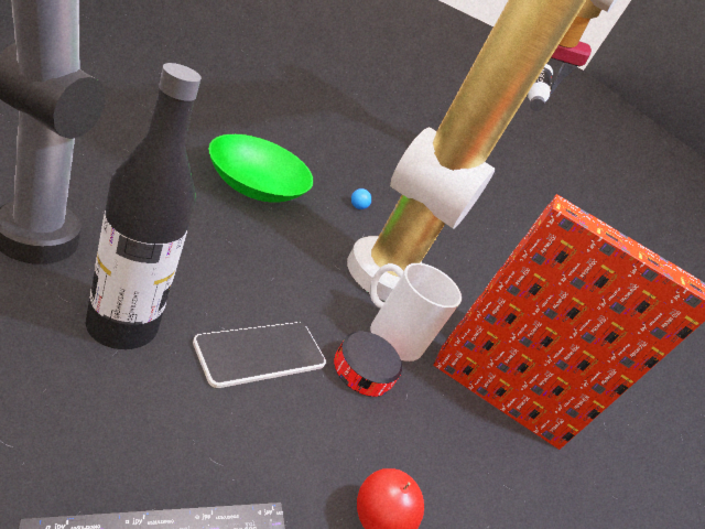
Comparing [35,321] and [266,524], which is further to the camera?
[35,321]

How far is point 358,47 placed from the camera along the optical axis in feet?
6.713

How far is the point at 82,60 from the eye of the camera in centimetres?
102.1

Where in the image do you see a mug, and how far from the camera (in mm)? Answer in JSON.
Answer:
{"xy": [411, 311], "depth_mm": 687}

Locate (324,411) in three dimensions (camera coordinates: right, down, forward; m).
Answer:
(-0.033, 0.172, 0.607)

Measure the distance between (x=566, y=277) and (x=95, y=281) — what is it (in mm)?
525

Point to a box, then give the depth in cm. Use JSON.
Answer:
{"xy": [571, 323], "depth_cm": 64.3}

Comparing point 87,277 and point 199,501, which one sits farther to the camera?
point 87,277

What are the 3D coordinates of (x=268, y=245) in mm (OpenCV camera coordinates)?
(-132, -30, 809)

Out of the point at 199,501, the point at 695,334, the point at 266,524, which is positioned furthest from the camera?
the point at 695,334

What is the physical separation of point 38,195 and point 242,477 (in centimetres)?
36.9

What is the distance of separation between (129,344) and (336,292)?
0.320 meters

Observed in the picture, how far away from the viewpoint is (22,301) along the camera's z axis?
0.553 m

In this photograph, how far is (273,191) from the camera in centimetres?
93.3

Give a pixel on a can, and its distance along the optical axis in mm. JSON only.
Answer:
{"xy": [368, 364], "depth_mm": 646}

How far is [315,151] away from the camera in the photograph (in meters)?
1.145

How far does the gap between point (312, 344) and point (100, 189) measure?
38.3 centimetres

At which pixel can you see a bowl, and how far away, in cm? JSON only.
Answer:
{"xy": [259, 168], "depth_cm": 96.8}

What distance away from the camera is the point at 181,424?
0.520 m

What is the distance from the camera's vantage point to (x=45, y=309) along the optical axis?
55.7 cm

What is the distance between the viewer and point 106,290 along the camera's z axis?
512 millimetres
